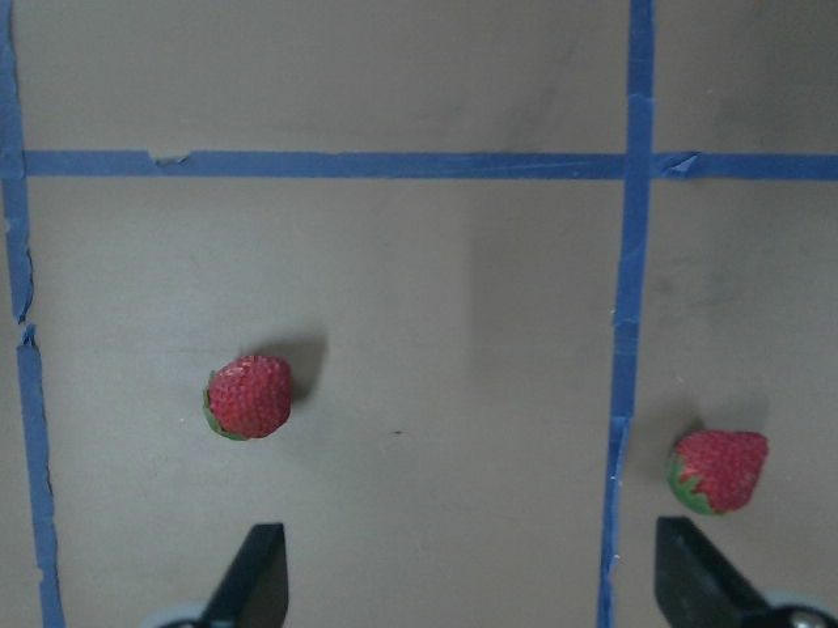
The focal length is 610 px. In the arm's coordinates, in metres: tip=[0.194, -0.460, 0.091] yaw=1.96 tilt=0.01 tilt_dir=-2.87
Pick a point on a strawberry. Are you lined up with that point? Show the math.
Strawberry: at (714, 467)
Where the gripper would land: (452, 433)
Gap right in the image ≈ 0.097 m
Gap up in the image ≈ -0.007 m
Image right, in the arm's axes = (cos(yaw), sin(yaw)) = (cos(1.96), sin(1.96)) = (-0.379, 0.925)
Image up, in the arm's axes = (-sin(yaw), cos(yaw)) = (-0.925, -0.379)
Move = gap right × image right + gap up × image up = 0.097 × (-0.379, 0.925) + (-0.007) × (-0.925, -0.379) = (-0.030, 0.092) m
New position = tip + move = (0.194, -0.460) + (-0.030, 0.092) = (0.164, -0.368) m
Length of the move = √((-0.030)² + 0.092²) = 0.097 m
Lined up (within 0.02 m)? 0.097 ≥ 0.02, so no
